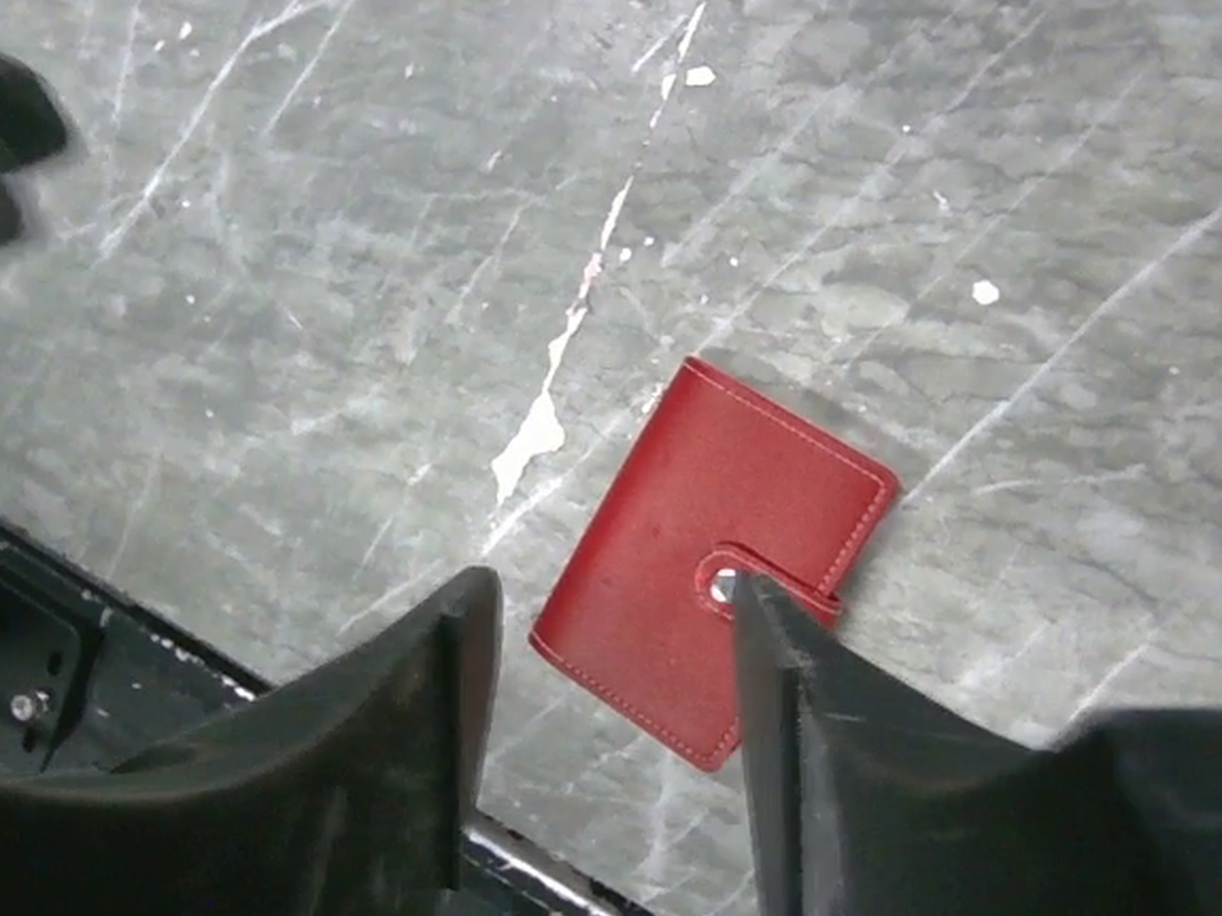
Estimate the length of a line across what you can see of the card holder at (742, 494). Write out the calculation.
Physical span ≈ 10.5 cm
Edge pixels: (628, 715), (800, 420)
Span in pixels = √((800 - 628)² + (715 - 420)²) = 341 px
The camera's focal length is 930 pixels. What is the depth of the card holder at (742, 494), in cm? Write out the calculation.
Distance = focal length × physical span / span in pixels = 930 × 10.5 / 341 = 28.6 cm
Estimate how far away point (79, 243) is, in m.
0.366
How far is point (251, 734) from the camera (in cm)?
8.6
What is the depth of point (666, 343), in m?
0.297
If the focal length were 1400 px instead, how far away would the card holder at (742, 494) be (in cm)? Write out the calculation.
Distance = focal length × physical span / span in pixels = 1400 × 10.5 / 341 = 43.1 cm
